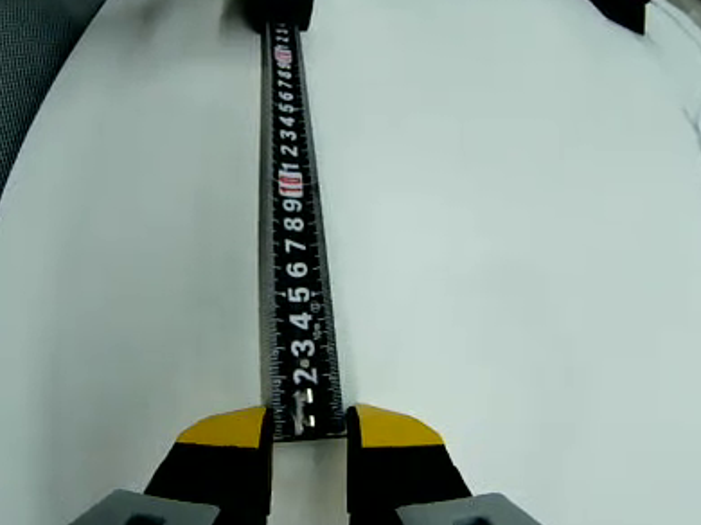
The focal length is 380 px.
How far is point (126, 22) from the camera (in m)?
0.261
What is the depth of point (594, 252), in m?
0.157
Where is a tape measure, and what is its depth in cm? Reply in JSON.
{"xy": [302, 385], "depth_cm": 11.6}
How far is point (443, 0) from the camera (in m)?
0.273
